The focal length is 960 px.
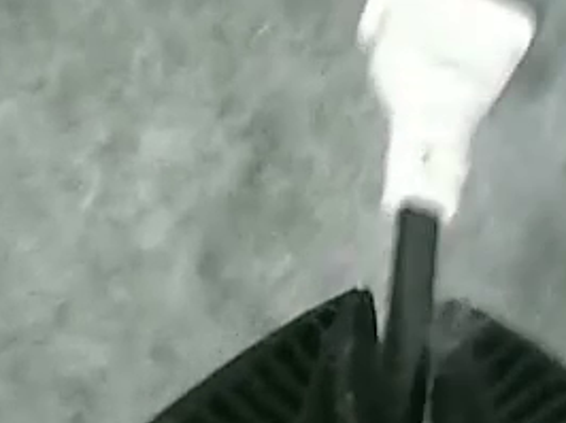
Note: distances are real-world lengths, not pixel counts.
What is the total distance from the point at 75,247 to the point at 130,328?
18 mm

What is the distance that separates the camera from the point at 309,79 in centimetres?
15.6

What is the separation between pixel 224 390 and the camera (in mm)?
101

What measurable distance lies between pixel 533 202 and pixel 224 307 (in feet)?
0.19

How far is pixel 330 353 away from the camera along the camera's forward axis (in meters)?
0.11

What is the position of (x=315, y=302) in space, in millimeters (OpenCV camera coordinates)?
(6, 16, 177)

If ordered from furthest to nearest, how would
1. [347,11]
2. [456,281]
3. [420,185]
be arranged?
[456,281] > [347,11] > [420,185]

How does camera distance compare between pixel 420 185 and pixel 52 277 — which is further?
pixel 52 277

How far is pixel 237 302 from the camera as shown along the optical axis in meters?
0.18

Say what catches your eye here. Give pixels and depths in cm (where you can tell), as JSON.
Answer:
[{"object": "white two-prong plug", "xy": [443, 64], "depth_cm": 12.5}, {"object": "black cord", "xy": [407, 254]}]

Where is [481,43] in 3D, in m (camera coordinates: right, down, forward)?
(0.027, -0.023, 0.127)

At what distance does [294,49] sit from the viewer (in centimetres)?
15.4

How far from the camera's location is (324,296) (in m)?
0.18

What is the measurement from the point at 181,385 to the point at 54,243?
1.42 inches

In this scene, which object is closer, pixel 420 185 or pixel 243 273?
pixel 420 185

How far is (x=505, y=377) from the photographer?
0.345 feet

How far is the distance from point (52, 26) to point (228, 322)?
6.0 cm

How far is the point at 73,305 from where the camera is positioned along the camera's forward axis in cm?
18.1
